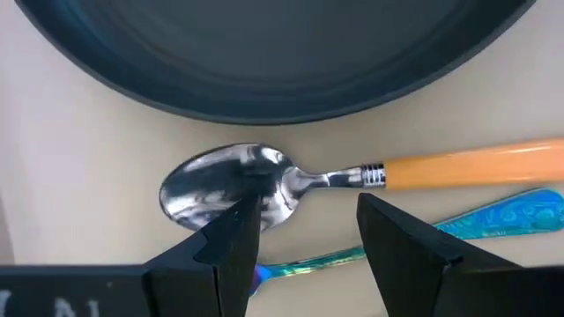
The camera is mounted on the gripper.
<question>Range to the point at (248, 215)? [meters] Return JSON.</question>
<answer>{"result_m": 0.085}</answer>
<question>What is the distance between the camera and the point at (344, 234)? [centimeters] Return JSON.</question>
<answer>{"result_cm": 13.8}</answer>
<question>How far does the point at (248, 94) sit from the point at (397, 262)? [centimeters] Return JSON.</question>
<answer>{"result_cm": 9.1}</answer>
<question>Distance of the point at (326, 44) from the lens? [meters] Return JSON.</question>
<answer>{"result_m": 0.131}</answer>
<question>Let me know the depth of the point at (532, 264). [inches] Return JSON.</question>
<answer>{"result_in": 5.2}</answer>
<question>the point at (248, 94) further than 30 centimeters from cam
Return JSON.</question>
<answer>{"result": false}</answer>
